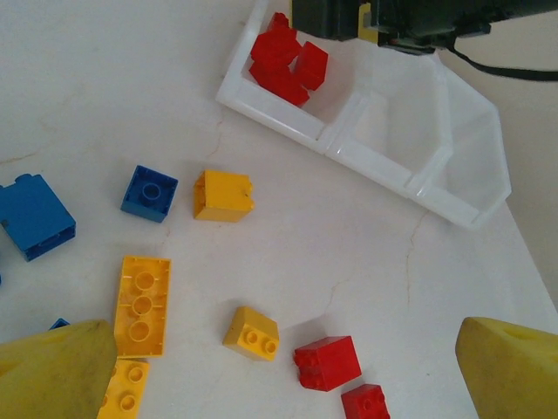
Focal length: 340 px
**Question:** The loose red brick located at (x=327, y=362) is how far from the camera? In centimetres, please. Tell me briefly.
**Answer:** The loose red brick located at (x=327, y=362) is at a depth of 26.6 cm.

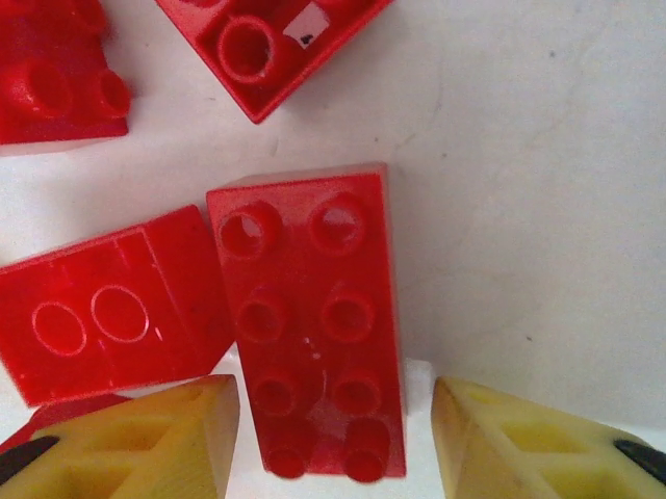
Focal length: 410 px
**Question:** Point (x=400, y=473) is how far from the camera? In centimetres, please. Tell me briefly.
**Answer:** Point (x=400, y=473) is at a depth of 8.5 cm.

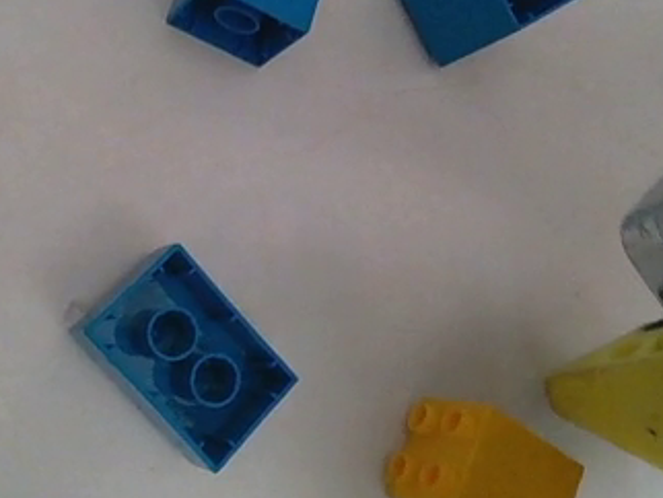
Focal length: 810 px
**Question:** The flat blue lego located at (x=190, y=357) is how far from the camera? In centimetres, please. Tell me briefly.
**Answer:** The flat blue lego located at (x=190, y=357) is at a depth of 20.1 cm.

